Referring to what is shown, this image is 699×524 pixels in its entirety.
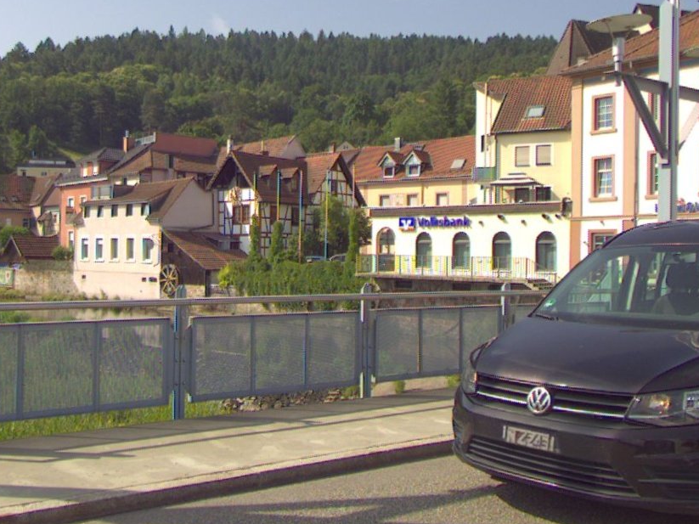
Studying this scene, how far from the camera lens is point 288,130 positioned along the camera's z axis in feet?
257

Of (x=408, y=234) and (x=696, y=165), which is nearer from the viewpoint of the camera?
(x=696, y=165)

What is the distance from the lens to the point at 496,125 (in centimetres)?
6124

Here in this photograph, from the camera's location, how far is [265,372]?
7835 millimetres

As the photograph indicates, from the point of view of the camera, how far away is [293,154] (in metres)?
76.2

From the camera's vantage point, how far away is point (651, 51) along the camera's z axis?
12998 millimetres

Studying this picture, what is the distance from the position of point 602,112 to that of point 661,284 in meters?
38.8

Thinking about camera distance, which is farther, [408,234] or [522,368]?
[408,234]

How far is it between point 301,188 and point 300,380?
64.9m

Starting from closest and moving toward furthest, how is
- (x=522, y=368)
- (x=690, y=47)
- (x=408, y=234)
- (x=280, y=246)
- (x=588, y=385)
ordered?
(x=588, y=385)
(x=522, y=368)
(x=690, y=47)
(x=408, y=234)
(x=280, y=246)

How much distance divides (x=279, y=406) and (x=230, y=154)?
41.5m

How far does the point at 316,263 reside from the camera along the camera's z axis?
2201 inches

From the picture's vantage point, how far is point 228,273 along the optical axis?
207 ft

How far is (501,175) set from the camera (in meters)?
60.9

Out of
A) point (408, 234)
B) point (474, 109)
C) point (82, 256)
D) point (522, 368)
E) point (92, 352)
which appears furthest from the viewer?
point (82, 256)

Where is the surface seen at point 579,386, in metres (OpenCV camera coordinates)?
(1.34, 0.72, 5.42)

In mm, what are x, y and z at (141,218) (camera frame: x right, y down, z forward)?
(-17243, -3467, 67788)

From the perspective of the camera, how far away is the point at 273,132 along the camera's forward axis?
79606 millimetres

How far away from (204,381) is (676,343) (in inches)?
153

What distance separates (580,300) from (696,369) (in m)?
1.67

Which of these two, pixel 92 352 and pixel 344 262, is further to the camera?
pixel 344 262

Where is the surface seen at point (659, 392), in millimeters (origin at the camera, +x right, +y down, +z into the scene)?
(1686, 700, 5135)

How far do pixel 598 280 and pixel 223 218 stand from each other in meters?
65.1
